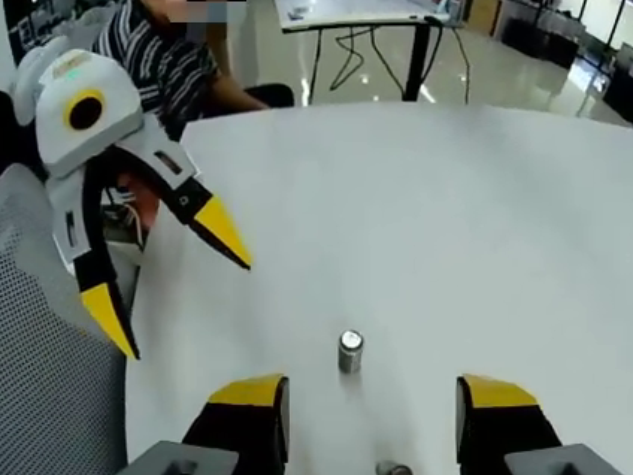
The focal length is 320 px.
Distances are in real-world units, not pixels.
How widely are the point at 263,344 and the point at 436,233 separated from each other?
19.6 cm

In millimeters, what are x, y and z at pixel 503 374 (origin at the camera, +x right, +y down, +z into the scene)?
(148, 112, 206)

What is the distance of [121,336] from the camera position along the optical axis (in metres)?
0.15

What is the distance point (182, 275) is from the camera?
28.4cm

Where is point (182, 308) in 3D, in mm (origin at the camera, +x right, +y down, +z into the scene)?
(-121, 62, 261)

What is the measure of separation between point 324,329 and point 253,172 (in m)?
0.21

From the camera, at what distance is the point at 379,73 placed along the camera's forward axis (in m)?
2.25

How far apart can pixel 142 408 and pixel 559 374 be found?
354 millimetres

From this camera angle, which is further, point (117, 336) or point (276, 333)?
point (276, 333)

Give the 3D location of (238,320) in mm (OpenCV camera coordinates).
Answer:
(-67, 68, 253)

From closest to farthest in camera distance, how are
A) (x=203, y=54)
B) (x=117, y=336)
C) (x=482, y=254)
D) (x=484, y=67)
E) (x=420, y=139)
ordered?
(x=117, y=336) < (x=482, y=254) < (x=420, y=139) < (x=203, y=54) < (x=484, y=67)

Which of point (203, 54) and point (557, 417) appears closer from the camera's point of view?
point (557, 417)

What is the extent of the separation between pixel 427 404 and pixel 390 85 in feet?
7.63

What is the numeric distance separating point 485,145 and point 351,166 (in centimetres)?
21.2

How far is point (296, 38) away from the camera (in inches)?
112.36

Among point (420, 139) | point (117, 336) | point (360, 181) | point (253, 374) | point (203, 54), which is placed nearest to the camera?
point (117, 336)

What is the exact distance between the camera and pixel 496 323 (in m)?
0.23

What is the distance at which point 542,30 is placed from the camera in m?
2.83

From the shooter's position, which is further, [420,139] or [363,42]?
[363,42]

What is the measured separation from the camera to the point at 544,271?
0.26 metres

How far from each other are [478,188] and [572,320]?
19.1 cm

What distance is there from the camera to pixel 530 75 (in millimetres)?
2703

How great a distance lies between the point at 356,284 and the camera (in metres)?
0.27
